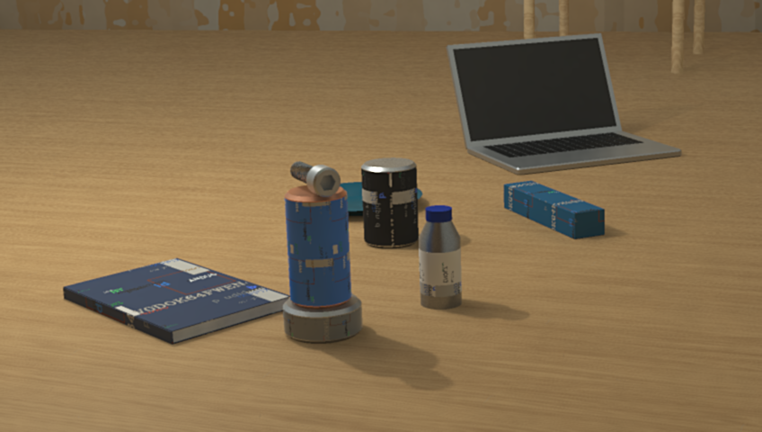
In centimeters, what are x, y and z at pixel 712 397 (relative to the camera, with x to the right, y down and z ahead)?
(30.3, 16.5, 114.7)

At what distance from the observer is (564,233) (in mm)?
1702

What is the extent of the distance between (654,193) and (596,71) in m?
0.51

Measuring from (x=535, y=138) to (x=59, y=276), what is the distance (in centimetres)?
101.0

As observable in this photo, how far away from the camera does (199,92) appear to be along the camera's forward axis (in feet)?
10.24

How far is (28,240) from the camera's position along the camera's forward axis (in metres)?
1.78

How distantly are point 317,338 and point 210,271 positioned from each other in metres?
0.28

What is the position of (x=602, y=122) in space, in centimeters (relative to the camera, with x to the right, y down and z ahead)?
(41.5, -17.4, 234.9)

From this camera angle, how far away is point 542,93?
2.33 metres

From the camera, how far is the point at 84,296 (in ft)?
4.82

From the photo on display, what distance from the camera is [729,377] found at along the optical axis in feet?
3.91

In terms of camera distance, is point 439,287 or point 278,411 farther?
point 439,287

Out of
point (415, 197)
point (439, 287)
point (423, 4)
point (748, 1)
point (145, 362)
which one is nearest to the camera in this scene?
point (145, 362)

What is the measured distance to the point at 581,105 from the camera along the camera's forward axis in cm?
234.4

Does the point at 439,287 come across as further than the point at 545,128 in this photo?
No

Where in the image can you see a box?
[554,210]

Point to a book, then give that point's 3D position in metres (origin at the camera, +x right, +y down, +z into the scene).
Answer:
(175, 300), at (-0.235, 0.096, 1.439)

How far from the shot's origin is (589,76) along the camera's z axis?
2362 millimetres

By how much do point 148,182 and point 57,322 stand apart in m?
0.73
